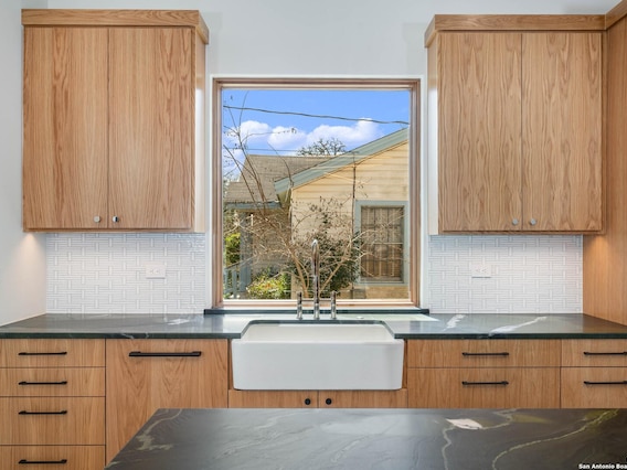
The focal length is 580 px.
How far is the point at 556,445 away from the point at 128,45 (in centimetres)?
276

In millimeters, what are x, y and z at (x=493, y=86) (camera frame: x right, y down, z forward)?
(955, -786, 3061)

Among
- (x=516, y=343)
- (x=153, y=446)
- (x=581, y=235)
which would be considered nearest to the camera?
(x=153, y=446)

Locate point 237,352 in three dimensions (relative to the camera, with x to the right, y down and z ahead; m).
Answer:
(-0.35, 0.55, 2.72)

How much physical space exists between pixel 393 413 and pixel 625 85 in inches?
92.1

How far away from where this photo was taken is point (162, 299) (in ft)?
11.2

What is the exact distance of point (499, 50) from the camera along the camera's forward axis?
3061 millimetres

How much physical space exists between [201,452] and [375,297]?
2453 millimetres

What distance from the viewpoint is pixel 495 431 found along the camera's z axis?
127 centimetres

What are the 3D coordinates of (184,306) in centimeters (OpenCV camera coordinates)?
(-75, 42, 340)

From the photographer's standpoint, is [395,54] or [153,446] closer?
[153,446]

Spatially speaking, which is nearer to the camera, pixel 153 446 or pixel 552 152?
pixel 153 446

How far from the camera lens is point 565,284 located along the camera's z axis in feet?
11.2

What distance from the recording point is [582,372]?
107 inches

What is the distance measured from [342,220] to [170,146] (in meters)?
1.12

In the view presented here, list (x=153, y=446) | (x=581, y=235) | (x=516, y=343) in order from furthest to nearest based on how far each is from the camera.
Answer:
(x=581, y=235) → (x=516, y=343) → (x=153, y=446)

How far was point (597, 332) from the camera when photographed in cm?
273

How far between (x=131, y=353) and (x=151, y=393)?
0.21 m

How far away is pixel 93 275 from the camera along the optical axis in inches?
134

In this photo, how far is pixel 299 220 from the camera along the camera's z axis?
3.55 meters

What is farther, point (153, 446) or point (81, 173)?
point (81, 173)

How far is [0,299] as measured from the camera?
2895 mm

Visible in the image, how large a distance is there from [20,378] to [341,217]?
1907 mm
